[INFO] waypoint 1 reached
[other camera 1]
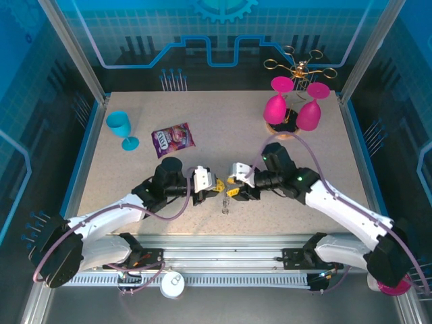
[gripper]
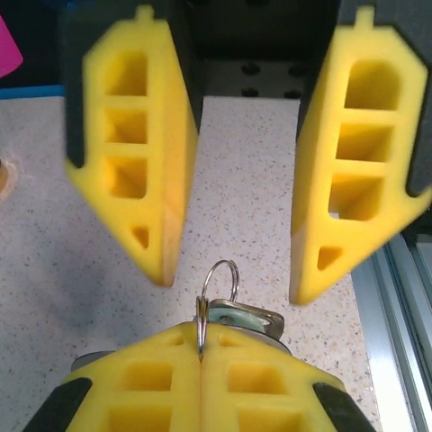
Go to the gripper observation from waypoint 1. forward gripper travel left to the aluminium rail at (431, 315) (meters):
0.145
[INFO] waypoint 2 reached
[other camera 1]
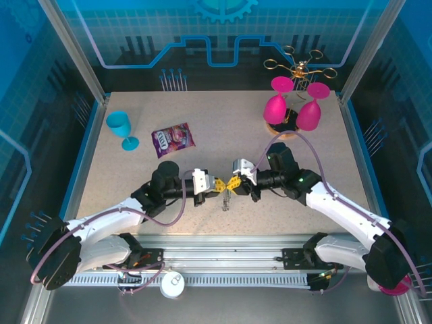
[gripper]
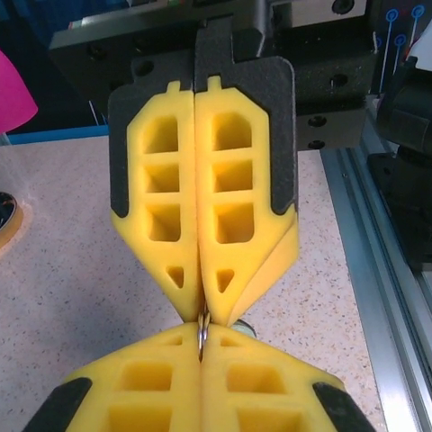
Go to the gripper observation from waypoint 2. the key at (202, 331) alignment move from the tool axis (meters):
right: 0.000, up: 0.010
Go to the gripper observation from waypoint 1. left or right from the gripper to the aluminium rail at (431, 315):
right
